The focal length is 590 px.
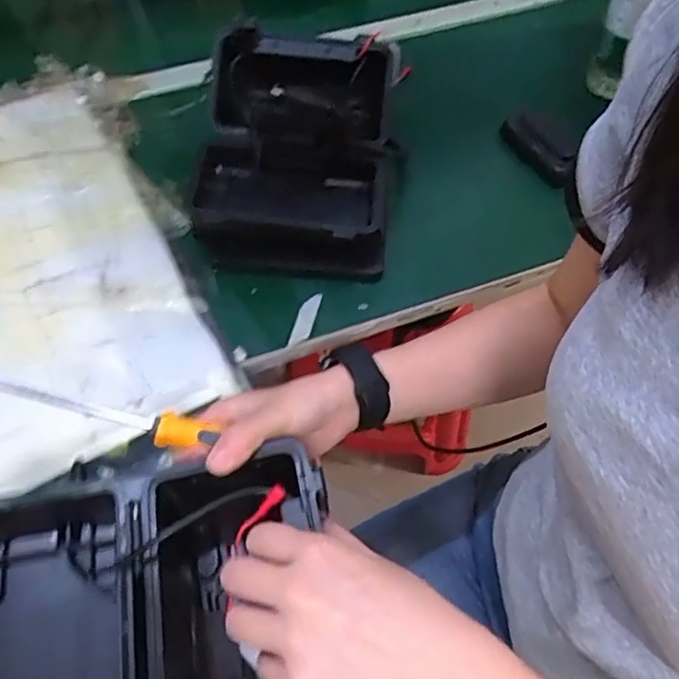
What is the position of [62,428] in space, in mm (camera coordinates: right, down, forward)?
(-209, 68, 447)

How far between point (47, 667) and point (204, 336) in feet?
0.851

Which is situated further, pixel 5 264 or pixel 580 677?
pixel 5 264

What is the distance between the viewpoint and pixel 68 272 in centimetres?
52.4

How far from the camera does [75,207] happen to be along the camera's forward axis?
1.811 ft

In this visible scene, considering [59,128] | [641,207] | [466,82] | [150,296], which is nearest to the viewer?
[641,207]

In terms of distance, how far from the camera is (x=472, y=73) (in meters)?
0.728

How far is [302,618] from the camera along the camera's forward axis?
279 millimetres

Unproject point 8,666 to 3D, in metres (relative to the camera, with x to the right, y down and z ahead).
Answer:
(-0.180, 0.178, 0.322)

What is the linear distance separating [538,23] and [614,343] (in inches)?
25.64

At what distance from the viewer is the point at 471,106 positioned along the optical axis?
695 mm

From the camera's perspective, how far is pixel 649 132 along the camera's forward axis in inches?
10.50

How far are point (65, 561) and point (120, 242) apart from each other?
300mm

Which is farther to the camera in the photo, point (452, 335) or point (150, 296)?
point (150, 296)

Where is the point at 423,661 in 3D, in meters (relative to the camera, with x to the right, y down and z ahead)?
(0.039, 0.150, 0.275)

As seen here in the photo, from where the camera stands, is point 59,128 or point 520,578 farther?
point 59,128

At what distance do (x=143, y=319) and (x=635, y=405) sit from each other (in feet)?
1.274

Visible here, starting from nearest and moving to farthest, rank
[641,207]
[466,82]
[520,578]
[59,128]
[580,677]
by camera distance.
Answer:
1. [641,207]
2. [580,677]
3. [520,578]
4. [59,128]
5. [466,82]

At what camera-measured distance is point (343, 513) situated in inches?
43.55

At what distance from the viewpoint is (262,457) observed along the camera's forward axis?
36.0 cm

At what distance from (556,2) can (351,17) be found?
289 mm

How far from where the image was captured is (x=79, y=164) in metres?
0.600

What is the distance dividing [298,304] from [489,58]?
438 mm
